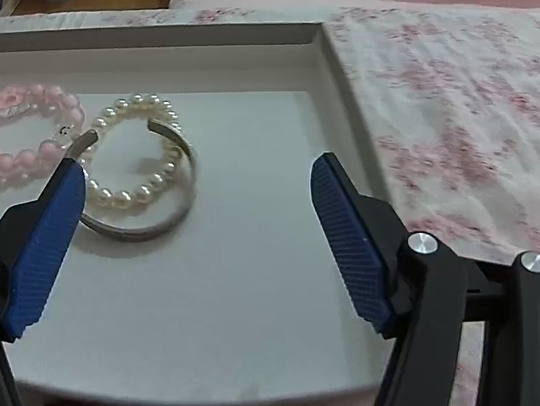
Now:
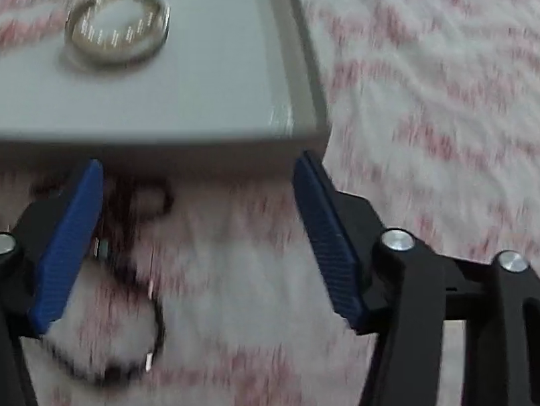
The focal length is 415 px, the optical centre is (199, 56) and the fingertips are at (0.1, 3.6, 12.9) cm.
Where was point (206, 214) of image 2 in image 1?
out of view
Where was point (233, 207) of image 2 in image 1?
out of view
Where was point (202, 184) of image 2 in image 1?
out of view
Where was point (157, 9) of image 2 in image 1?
[180, 150]
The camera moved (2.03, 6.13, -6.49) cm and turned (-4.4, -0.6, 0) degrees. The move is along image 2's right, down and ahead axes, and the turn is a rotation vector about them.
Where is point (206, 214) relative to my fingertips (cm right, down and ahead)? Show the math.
Same point in image 1: out of view, so can't triangulate
Depth by eye ≈ 17.1 cm
Right of the camera ≈ 0.3 cm
Down from the camera ≈ 6.8 cm
Offset = (right, down, depth) - fingertips = (0.3, 6.8, 17.1) - (0.1, 3.6, 12.9) = (0.2, 3.2, 4.2) cm
Between the fingers? no
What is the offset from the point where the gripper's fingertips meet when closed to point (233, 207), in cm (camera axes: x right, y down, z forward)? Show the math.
Same point in image 1: out of view, so can't triangulate
Depth by eye ≈ 17.2 cm
Right of the camera ≈ 1.5 cm
Down from the camera ≈ 6.6 cm
Offset = (right, down, depth) - fingertips = (1.5, 6.6, 17.2) - (0.1, 3.6, 12.9) = (1.4, 3.0, 4.3) cm
Between the fingers? no
